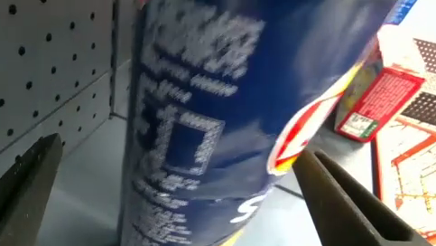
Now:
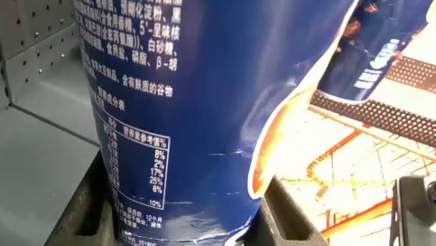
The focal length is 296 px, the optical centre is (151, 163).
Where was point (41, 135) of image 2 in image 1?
hidden
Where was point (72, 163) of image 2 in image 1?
hidden
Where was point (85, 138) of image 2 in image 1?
hidden
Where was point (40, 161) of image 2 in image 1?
hidden
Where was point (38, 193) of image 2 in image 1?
hidden
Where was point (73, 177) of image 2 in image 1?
hidden
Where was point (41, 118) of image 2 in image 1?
hidden
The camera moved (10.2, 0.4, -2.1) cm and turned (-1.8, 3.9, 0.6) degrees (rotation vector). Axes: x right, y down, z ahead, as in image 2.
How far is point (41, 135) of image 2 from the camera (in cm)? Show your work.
Match in image 1: hidden, so can't triangulate
Depth ~ 31.8 cm
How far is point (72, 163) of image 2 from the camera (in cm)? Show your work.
Match in image 1: hidden, so can't triangulate
Depth ~ 29.9 cm
